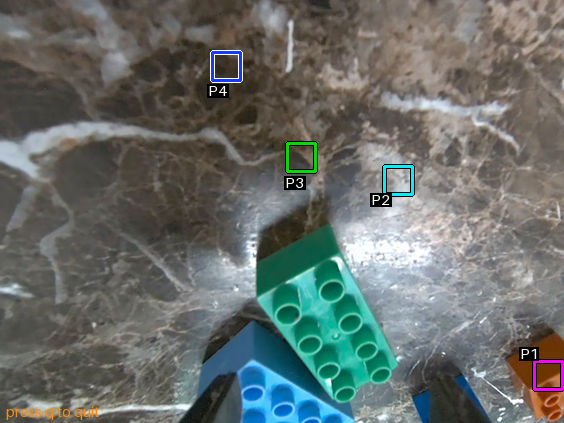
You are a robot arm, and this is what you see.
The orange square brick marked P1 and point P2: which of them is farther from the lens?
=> The orange square brick marked P1
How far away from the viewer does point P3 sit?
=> 107 millimetres
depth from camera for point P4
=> 94 millimetres
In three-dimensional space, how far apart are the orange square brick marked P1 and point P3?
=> 169 millimetres
